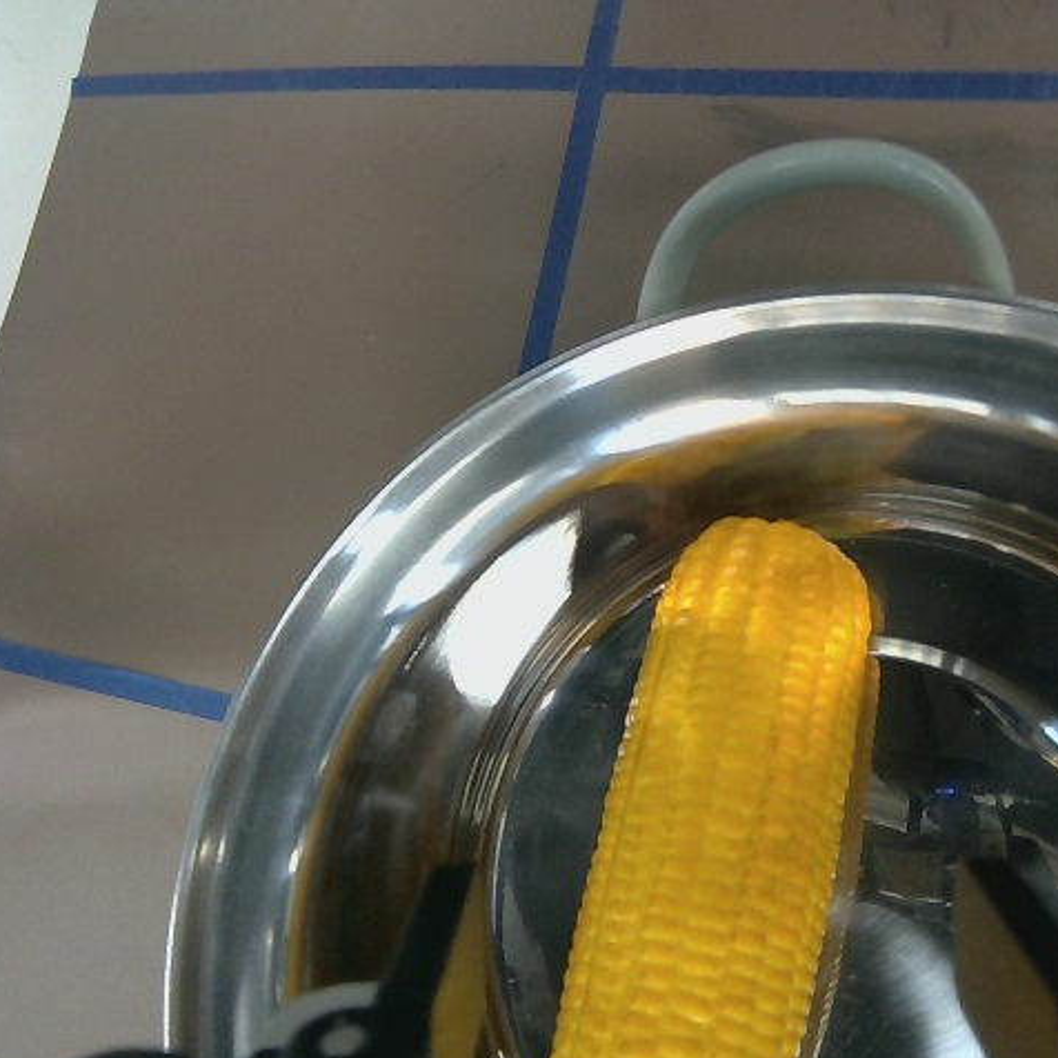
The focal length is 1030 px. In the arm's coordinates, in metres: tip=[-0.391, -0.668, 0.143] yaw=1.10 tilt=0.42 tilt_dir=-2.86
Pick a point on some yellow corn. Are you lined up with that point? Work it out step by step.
Yellow corn: at (699, 939)
Spot straight below the gripper: (762, 872)
Gap right in the picture ≈ -0.013 m
Gap up in the picture ≈ -0.012 m
Picture right, in the arm's axes = (cos(yaw), sin(yaw)) = (cos(1.10), sin(1.10)) = (0.454, 0.891)
Picture up, in the arm's axes = (-sin(yaw), cos(yaw)) = (-0.891, 0.454)
Move = gap right × picture right + gap up × picture up = -0.013 × (0.454, 0.891) + (-0.012) × (-0.891, 0.454) = (0.005, -0.017) m
New position = tip + move = (-0.391, -0.668) + (0.005, -0.017) = (-0.386, -0.685) m
Length of the move = √(0.005² + (-0.017)²) = 0.018 m
Lined up (within 0.02 m)? 0.018 < 0.02, so yes
